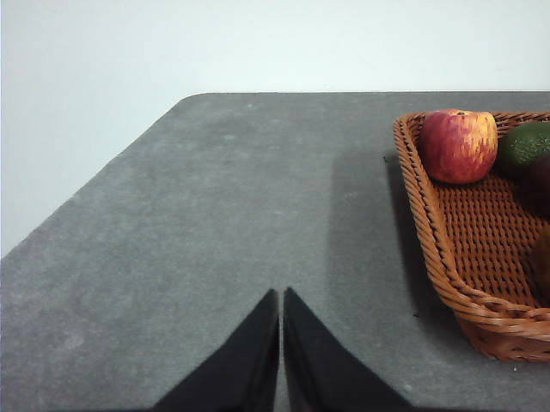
Looking at this photo, is the spot at column 320, row 131 farther from the camera than the spot at column 466, row 273? True or false?

True

Which one is closer up, the spot at column 196, row 263 or the spot at column 194, row 373?

The spot at column 194, row 373

Could you estimate how far the spot at column 328, row 300 is from the camera?

27.8 cm

